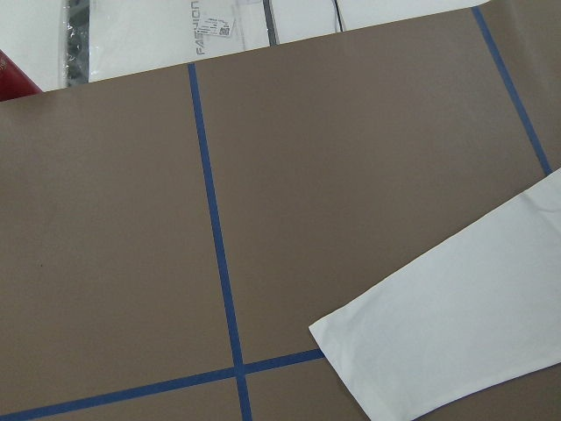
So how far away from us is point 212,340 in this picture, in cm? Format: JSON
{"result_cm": 44.6}
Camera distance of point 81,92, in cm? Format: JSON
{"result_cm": 55.2}
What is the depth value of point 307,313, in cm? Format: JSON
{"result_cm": 45.1}
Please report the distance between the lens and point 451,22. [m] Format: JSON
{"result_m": 0.559}
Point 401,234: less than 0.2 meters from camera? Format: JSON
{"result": false}
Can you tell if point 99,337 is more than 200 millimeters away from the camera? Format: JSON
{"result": true}
